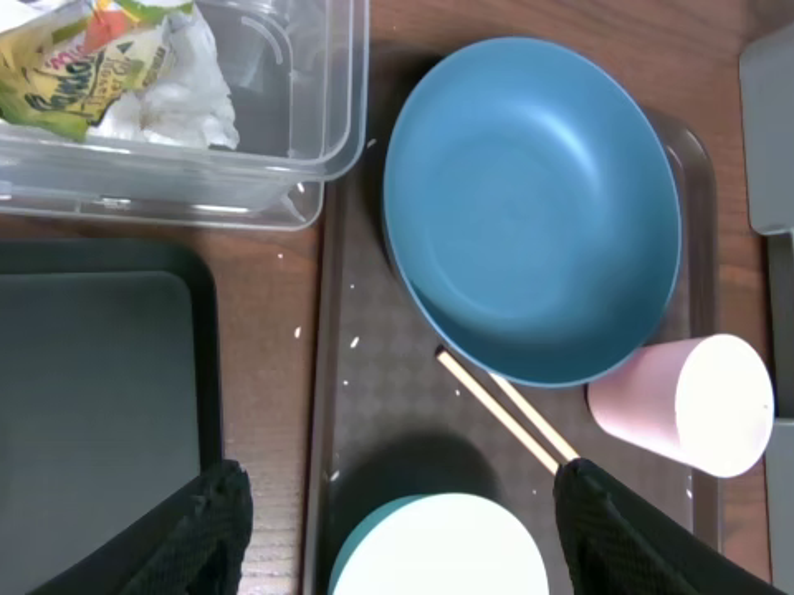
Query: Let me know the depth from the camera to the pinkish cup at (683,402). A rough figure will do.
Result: 285 mm
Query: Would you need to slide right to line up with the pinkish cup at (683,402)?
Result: Yes
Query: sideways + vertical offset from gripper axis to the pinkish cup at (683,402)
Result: 152 mm right, 103 mm down
